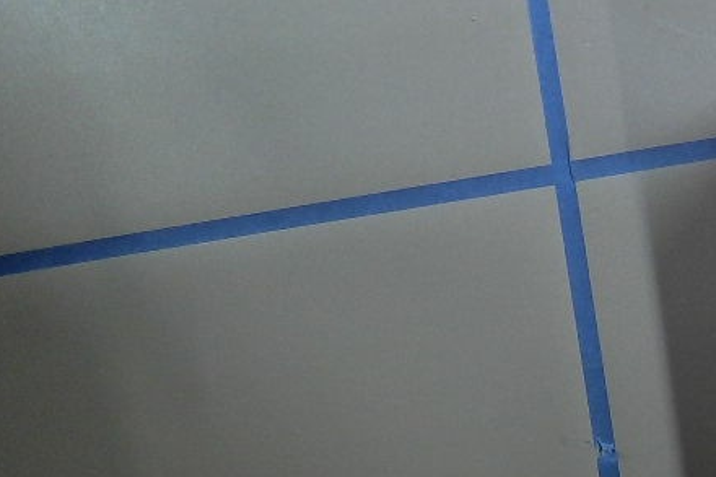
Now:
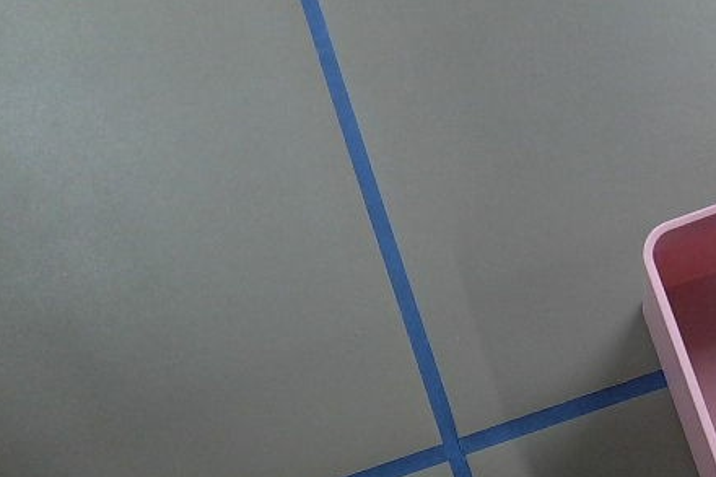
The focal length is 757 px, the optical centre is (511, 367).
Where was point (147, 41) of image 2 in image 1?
out of view
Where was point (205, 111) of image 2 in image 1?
out of view
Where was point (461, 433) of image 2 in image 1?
[574, 156]
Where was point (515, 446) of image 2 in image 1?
[632, 181]
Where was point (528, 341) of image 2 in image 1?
[669, 61]
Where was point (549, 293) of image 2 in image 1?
[704, 10]
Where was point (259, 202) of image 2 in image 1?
out of view
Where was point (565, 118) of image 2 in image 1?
out of view
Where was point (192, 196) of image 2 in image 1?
out of view
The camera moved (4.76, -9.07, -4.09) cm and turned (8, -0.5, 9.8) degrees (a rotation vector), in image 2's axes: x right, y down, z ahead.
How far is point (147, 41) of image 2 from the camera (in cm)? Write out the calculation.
Match in image 1: out of view, so can't triangulate
Depth by eye ≈ 45.1 cm
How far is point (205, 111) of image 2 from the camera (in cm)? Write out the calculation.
Match in image 1: out of view, so can't triangulate
Depth by eye ≈ 44.4 cm
